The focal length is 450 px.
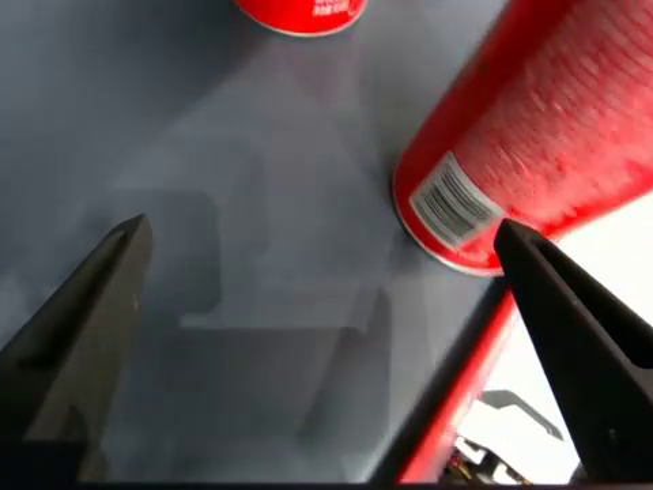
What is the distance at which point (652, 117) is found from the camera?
94mm

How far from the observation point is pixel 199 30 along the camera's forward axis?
0.19 meters

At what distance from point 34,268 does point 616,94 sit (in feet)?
0.55

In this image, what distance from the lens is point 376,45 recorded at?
0.21 m

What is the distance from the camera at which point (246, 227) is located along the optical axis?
0.16 metres

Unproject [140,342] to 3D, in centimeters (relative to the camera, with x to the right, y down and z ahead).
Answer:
(-6.1, 3.2, 14.2)

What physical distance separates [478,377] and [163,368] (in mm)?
108

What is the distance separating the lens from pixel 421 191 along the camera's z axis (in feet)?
0.51

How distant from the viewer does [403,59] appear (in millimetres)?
205

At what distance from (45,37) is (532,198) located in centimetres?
19.2

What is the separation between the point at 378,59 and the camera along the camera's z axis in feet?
0.67

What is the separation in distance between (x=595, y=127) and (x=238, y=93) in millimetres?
130

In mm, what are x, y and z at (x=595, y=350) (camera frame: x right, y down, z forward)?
(51, 20, 89)

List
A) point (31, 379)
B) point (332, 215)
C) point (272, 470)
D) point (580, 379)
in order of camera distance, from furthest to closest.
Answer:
1. point (332, 215)
2. point (272, 470)
3. point (580, 379)
4. point (31, 379)

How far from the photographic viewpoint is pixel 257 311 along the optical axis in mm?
153

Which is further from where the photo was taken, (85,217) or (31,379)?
(85,217)

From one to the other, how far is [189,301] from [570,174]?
0.387 feet

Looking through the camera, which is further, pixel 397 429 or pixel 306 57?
pixel 306 57

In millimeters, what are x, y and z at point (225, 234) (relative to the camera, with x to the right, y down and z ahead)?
(-37, -3, 160)

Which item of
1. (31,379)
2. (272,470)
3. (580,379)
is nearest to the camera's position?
(31,379)

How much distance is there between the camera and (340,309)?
15.9 centimetres

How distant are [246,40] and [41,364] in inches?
6.38

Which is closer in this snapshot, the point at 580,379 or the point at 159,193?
the point at 580,379
